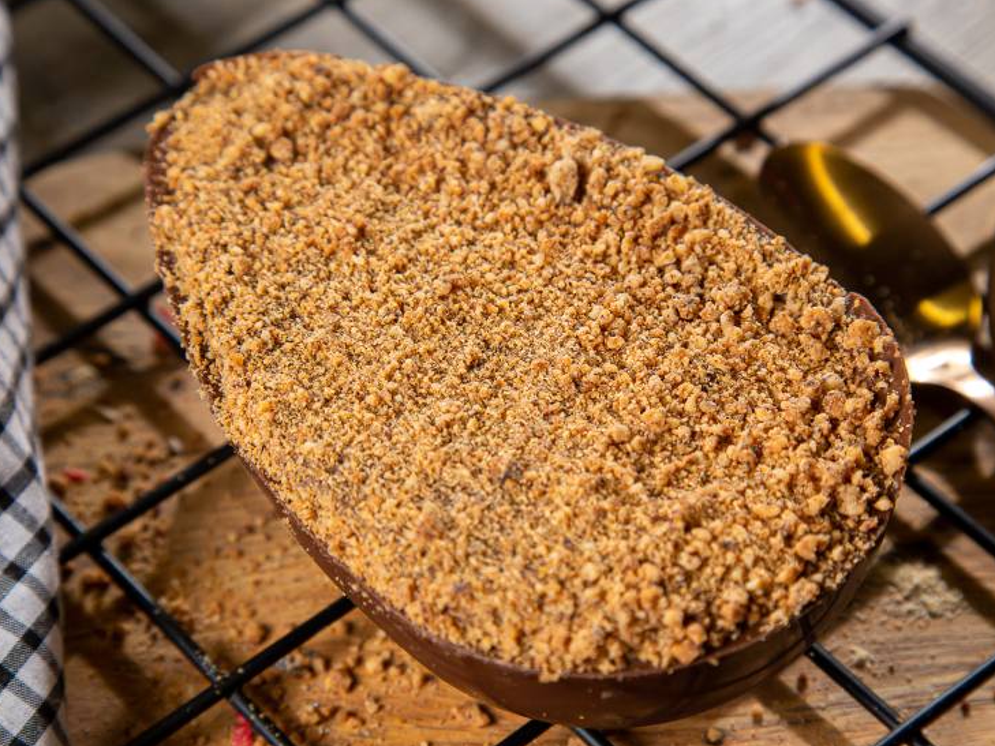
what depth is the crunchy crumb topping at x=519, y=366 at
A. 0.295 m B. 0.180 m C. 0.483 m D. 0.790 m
A.
